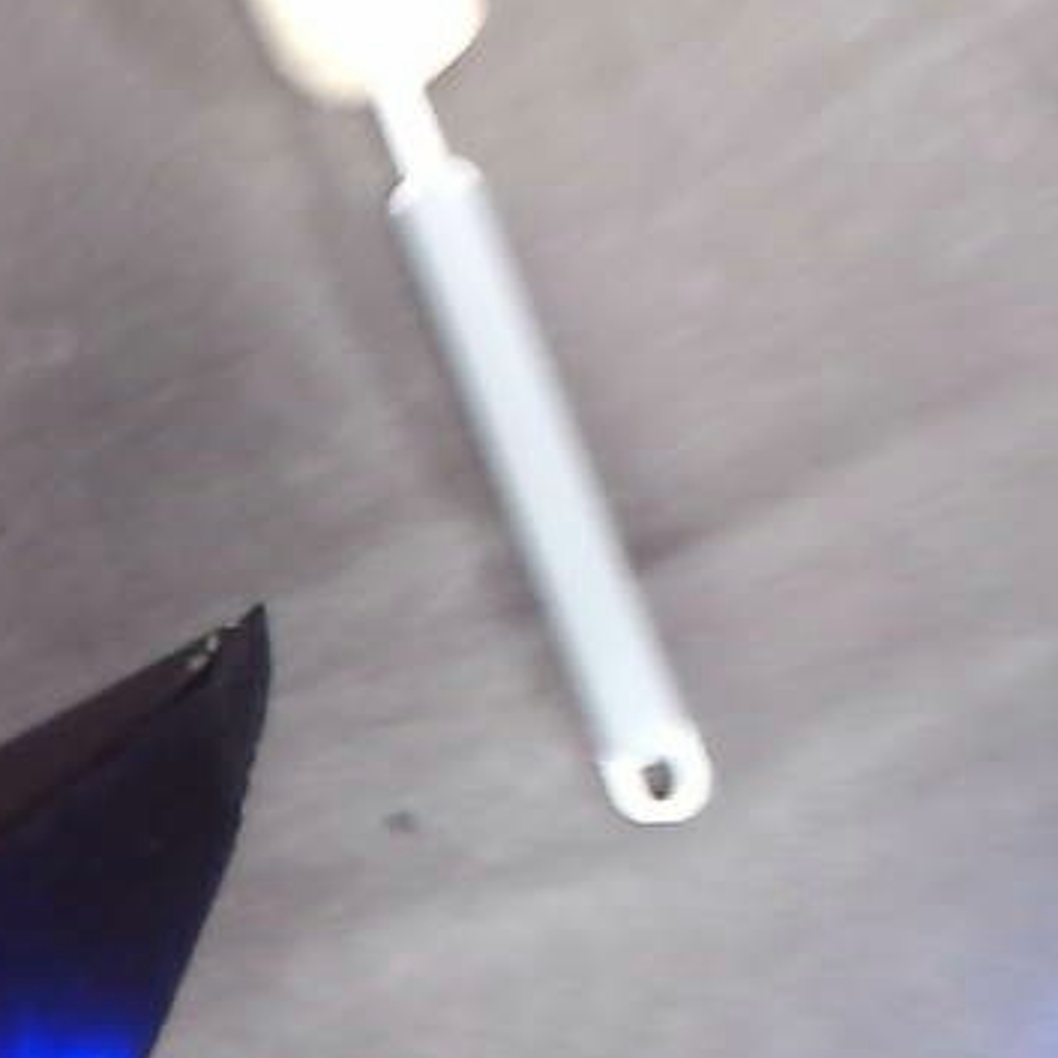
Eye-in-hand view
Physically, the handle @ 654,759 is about 17.2 cm in length.
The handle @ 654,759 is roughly 2.1 cm across.
